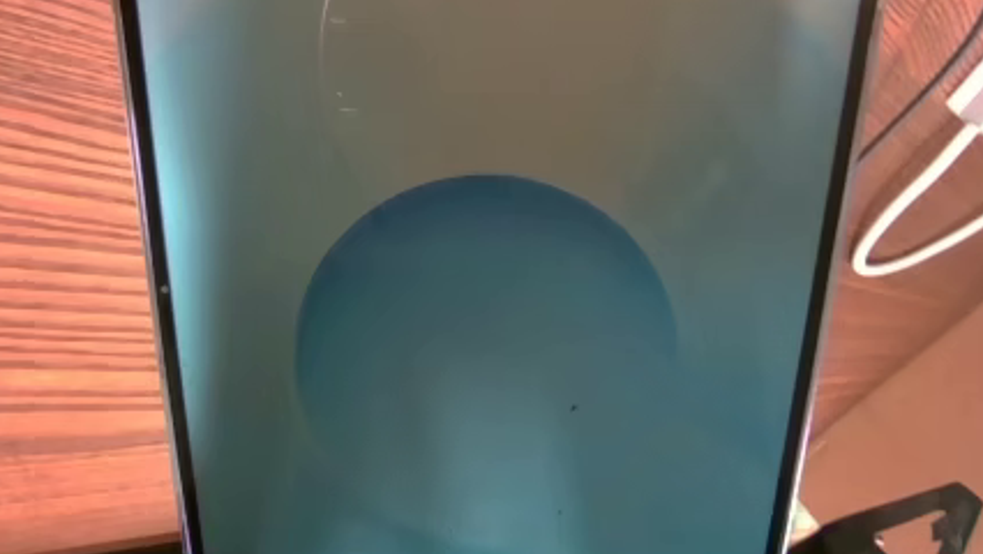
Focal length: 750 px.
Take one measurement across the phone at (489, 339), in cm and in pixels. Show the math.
True size ≈ 6.9 cm
Endpoints: (160, 339), (818, 339)
Size in pixels = 818 - 160 = 658 px
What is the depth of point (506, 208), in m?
0.074
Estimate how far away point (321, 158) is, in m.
0.071
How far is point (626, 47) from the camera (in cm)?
6.9
